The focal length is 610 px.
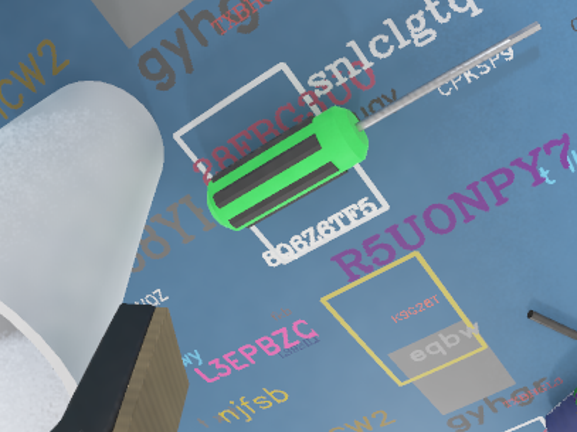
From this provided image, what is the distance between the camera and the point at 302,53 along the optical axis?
0.589ft

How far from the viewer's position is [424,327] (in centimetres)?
23.7

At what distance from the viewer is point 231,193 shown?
0.187 m

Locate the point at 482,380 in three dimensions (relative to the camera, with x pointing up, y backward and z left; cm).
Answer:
(-7.3, -25.2, -8.4)

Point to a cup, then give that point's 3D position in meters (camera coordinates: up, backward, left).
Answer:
(16,249), at (-0.007, -0.111, 0.053)

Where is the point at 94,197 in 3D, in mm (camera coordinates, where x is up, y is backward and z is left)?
(4, -143, 47)

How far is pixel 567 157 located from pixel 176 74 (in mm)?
132

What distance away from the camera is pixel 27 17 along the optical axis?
0.590ft

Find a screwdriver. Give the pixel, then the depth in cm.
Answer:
[314,153], 17.7 cm

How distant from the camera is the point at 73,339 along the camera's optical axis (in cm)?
11.4

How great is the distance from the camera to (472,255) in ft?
0.707

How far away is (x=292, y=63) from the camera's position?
0.182 m

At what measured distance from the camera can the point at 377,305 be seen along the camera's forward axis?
23.2 centimetres
